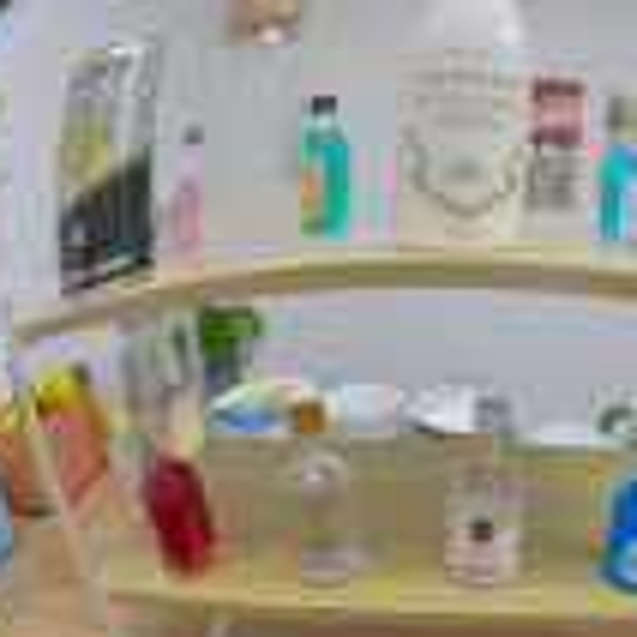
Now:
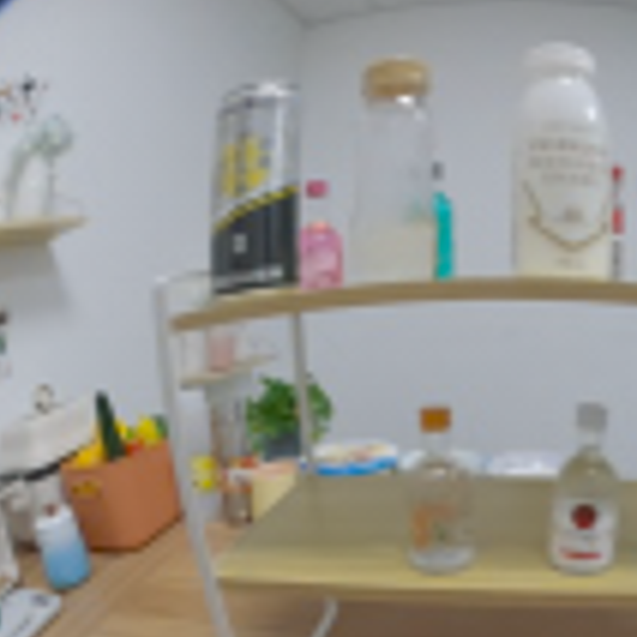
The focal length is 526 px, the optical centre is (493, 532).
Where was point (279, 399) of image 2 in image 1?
[209, 322]
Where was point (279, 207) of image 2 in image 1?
[127, 182]
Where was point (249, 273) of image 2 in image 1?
[92, 268]
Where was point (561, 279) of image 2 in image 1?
[447, 258]
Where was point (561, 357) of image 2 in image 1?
hidden
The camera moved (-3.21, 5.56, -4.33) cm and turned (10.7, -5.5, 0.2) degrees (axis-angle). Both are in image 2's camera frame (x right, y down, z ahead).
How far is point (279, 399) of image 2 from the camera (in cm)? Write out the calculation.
Match in image 1: (209, 322)
Lens distortion: too large to triangulate
Depth by eye ≈ 139.2 cm
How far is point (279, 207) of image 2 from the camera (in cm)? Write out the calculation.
Match in image 1: (127, 182)
Lens distortion: too large to triangulate
Depth by eye ≈ 23.5 cm
